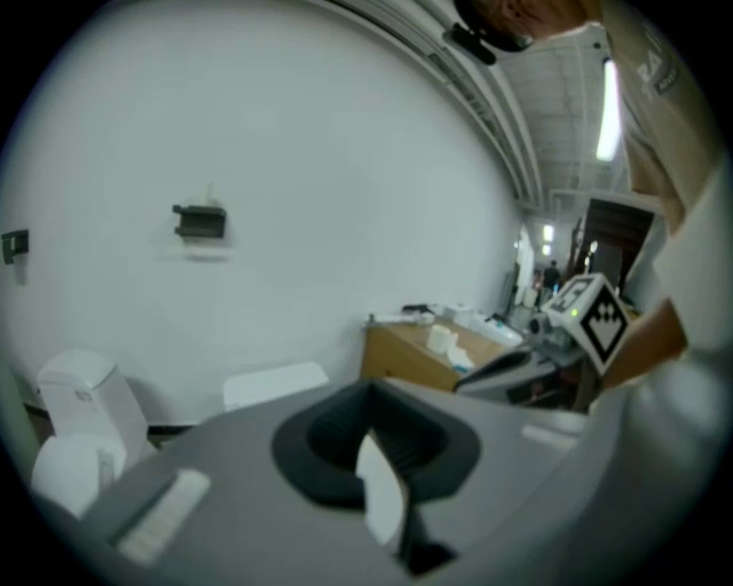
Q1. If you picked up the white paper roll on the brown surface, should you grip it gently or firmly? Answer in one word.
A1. Gently

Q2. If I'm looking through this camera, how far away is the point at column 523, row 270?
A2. About 137.6 inches

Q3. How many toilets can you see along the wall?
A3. There is one toilet.

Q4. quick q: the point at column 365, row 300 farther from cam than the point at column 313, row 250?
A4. Yes

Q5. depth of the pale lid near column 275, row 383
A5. About 22.2 inches

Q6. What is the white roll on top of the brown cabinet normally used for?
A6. Wiping and cleaning

